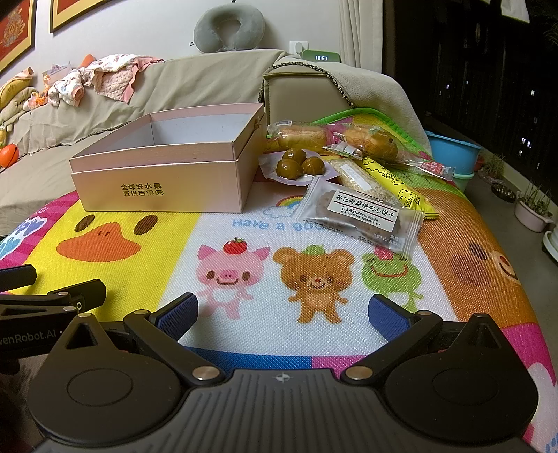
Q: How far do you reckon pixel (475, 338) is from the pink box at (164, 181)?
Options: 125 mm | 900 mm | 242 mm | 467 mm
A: 242 mm
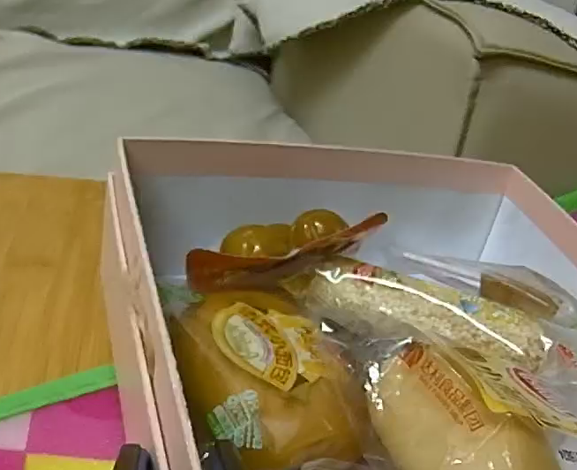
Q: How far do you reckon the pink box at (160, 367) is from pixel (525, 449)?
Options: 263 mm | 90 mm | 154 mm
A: 90 mm
